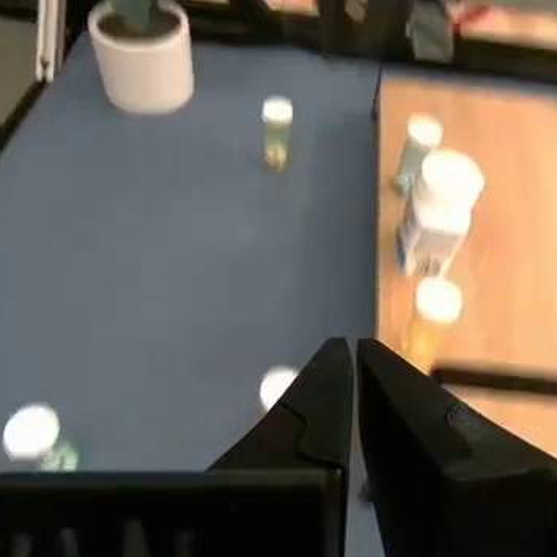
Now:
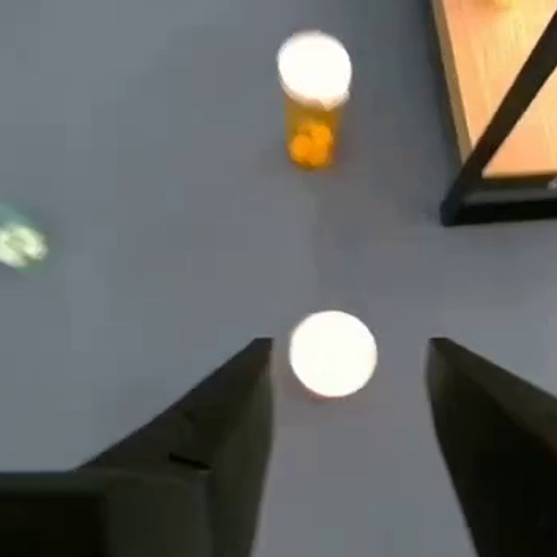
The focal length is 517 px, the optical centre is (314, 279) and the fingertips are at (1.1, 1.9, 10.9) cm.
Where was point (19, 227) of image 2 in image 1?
[66, 451]
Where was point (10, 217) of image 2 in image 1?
[63, 445]
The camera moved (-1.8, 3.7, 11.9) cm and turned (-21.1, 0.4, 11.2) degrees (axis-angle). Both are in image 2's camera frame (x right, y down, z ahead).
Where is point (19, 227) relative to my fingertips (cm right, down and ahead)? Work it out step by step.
Match in image 1: (66, 451)
Lens distortion: small
Without the rotation = (66, 451) rotated by (21.1, -0.4, -11.2) degrees = (96, 298)
Shift in x = 96 - 19 = 77 px
Pixels from centre = 96 - 314 = -218 px
Depth = (focal length × move right - pixels from centre × move ahead) / shift = (517 × (-1.8) - (-218) × 11.9) / 77 = (-930.6 - (-2594.2)) / 77 = 1663.6 / 77 = 21.6 cm
Right of the camera = (x - centre x) × depth / focal length = (19 - 314) × 21.6 / 517 = -12.3 cm
Down from the camera = (y - centre y) × depth / focal length = (227 - 279) × 21.6 / 517 = -2.2 cm
From the fingertips = (right, down, depth) - fingertips = (-12.3, -2.2, 21.6) - (1.1, 1.9, 10.9) = (-13.4, -4.1, 10.7) cm
Is that point where the fingertips would close? no
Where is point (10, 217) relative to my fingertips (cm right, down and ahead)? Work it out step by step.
Match in image 1: (63, 445)
Lens distortion: small
Without the rotation = (63, 445) rotated by (21.1, -0.4, -11.2) degrees = (91, 293)
Shift in x = 91 - 10 = 81 px
Pixels from centre = 91 - 314 = -223 px
Depth = (focal length × move right - pixels from centre × move ahead) / shift = (517 × (-1.8) - (-223) × 11.9) / 81 = (-930.6 - (-2653.7)) / 81 = 1723.1 / 81 = 21.3 cm
Right of the camera = (x - centre x) × depth / focal length = (10 - 314) × 21.3 / 517 = -12.5 cm
Down from the camera = (y - centre y) × depth / focal length = (217 - 279) × 21.3 / 517 = -2.6 cm
From the fingertips = (right, down, depth) - fingertips = (-12.5, -2.6, 21.3) - (1.1, 1.9, 10.9) = (-13.6, -4.5, 10.4) cm
Is that point where the fingertips would close? no
